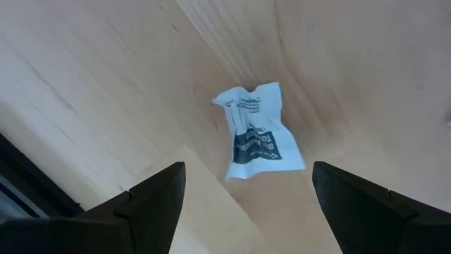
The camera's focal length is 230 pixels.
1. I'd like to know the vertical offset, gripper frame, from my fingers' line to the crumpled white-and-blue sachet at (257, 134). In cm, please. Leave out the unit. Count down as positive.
-1.1
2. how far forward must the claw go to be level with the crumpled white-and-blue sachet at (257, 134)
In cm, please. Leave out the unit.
1.8
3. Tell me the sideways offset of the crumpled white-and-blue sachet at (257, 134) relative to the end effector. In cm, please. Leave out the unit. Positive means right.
+0.6
